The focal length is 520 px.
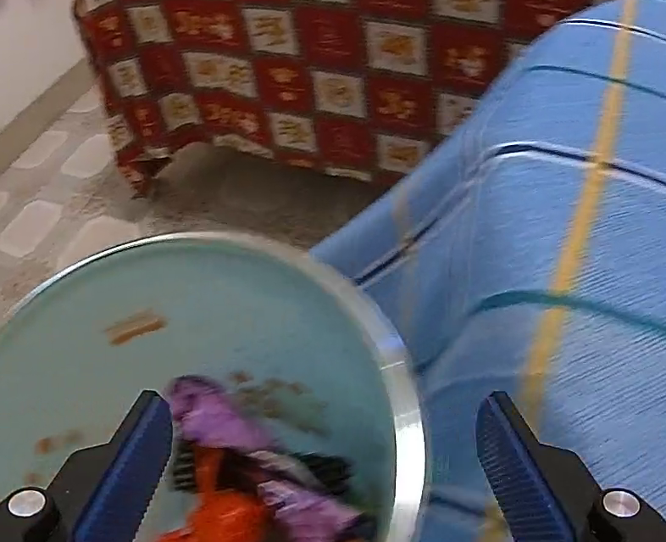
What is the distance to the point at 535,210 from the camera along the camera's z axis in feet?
0.645

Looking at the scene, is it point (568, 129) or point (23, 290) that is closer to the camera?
point (568, 129)

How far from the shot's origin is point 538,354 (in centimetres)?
16.0

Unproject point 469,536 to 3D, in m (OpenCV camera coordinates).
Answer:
(0.046, 0.089, 0.155)

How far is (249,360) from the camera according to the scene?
304 millimetres

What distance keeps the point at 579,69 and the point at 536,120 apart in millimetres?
61

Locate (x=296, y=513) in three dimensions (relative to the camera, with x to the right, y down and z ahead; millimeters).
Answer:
(-20, 137, 273)

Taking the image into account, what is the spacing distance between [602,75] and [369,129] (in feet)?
1.838

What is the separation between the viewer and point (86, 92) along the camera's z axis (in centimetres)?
166.4

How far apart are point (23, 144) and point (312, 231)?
1146 millimetres

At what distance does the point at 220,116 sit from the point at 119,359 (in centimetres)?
71.8

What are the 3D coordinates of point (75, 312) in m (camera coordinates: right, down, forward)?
(-0.132, 0.022, 0.246)

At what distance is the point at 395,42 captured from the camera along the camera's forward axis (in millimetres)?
646

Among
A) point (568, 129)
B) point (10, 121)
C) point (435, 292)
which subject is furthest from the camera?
point (10, 121)

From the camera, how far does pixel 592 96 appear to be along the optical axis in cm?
23.6

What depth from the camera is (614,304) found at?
0.161m

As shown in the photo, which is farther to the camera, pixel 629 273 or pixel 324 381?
pixel 324 381

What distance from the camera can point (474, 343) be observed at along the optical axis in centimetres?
18.9

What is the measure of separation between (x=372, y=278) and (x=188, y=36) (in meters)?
0.639

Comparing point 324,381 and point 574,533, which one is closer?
point 574,533

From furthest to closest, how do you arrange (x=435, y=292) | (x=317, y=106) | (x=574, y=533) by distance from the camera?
1. (x=317, y=106)
2. (x=435, y=292)
3. (x=574, y=533)

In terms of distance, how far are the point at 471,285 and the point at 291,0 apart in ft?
1.951

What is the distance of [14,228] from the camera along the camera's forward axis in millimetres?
1238
